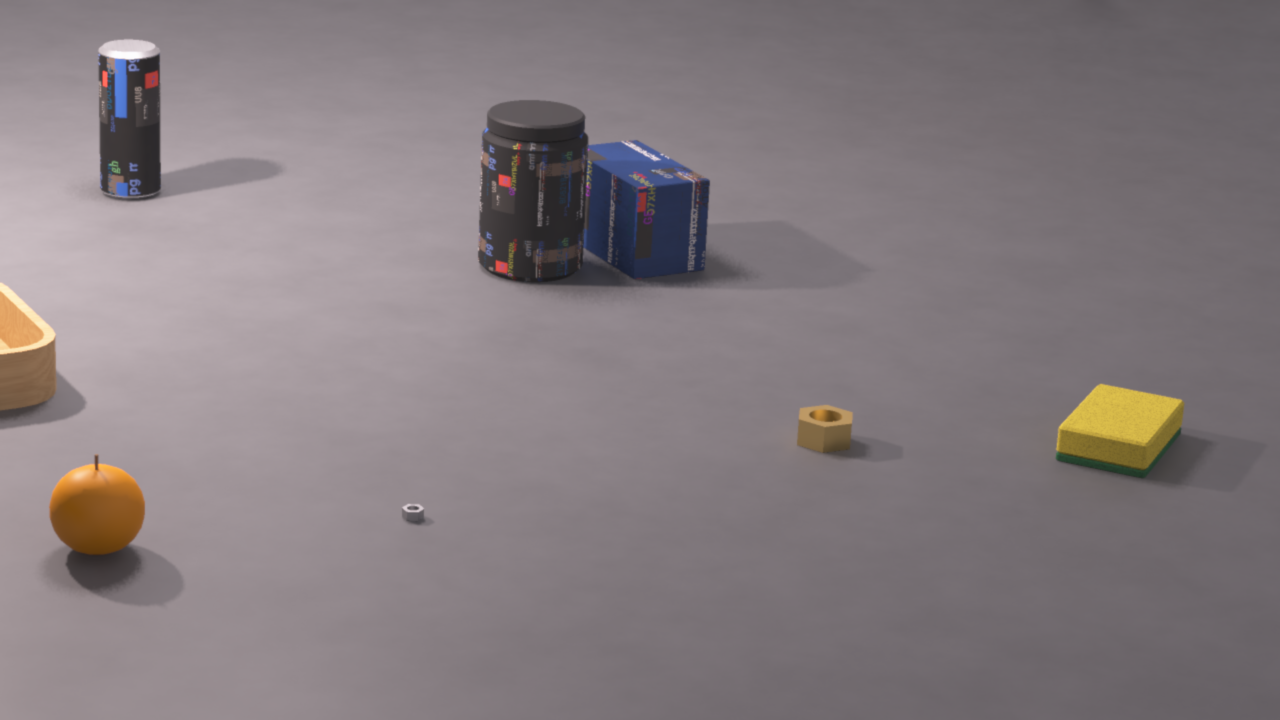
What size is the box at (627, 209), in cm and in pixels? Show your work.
Actual span ≈ 10.9 cm
Opposite edges: (585, 207), (707, 213)
Span in pixels = sqrt((707 - 585)^2 + (213 - 207)^2) = 122 px
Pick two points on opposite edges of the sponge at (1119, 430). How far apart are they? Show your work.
Actual span ≈ 8.3 cm
Opposite edges: (1066, 420), (1173, 441)
Span in pixels = sqrt((1173 - 1066)^2 + (441 - 420)^2) = 109 px
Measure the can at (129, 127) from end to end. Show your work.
Actual span ≈ 14.0 cm
Opposite edges: (128, 40), (130, 200)
Span in pixels = sqrt((130 - 128)^2 + (200 - 40)^2) = 160 px
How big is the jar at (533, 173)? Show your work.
Actual span ≈ 15.1 cm
Opposite edges: (528, 281), (537, 100)
Span in pixels = sqrt((537 - 528)^2 + (281 - 100)^2) = 181 px
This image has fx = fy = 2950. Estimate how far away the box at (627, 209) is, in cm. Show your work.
Depth = focal length * actual span / span in pixels = 2950 * 10.9 / 122 = 263.6 cm
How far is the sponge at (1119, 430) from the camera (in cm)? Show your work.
Depth = focal length * actual span / span in pixels = 2950 * 8.3 / 109 = 224.6 cm
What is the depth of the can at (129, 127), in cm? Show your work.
Depth = focal length * actual span / span in pixels = 2950 * 14.0 / 160 = 258.1 cm
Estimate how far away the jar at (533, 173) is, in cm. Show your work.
Depth = focal length * actual span / span in pixels = 2950 * 15.1 / 181 = 246.1 cm
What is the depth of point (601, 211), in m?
2.501
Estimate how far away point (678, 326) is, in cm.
236.4
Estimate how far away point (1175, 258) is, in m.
2.596
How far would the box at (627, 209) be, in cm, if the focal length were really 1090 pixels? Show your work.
Depth = focal length * actual span / span in pixels = 1090 * 10.9 / 122 = 97.4 cm
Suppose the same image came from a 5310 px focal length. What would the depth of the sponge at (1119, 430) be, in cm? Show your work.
Depth = focal length * actual span / span in pixels = 5310 * 8.3 / 109 = 404.3 cm
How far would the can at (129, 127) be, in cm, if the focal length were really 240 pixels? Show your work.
Depth = focal length * actual span / span in pixels = 240 * 14.0 / 160 = 21.0 cm
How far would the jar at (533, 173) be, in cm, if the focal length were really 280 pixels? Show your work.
Depth = focal length * actual span / span in pixels = 280 * 15.1 / 181 = 23.4 cm
